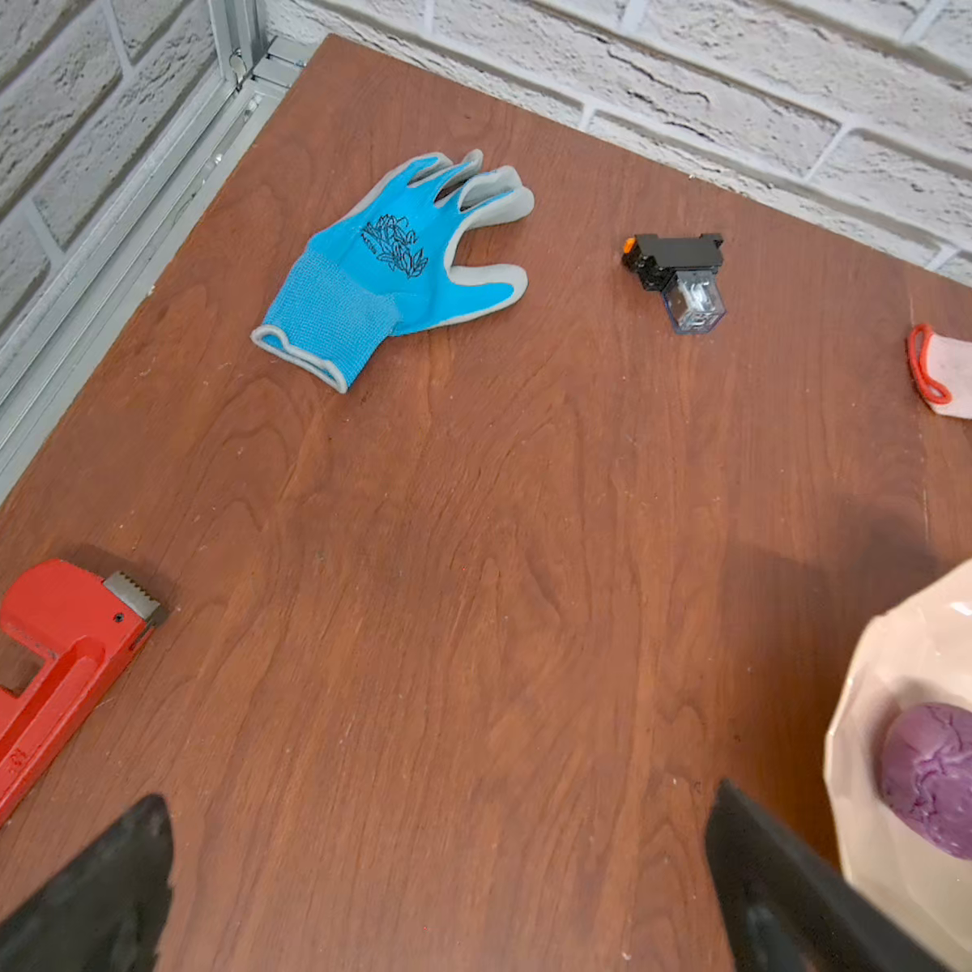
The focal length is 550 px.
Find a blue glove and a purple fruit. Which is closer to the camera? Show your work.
Blue glove: at (372, 285), depth ≈ 34.6 cm
Purple fruit: at (955, 771), depth ≈ 24.3 cm
Comparison: 24.3 < 34.6
Closer to the camera: purple fruit
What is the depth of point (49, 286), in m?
0.366
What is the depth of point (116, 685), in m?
0.251
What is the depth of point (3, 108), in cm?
29.9
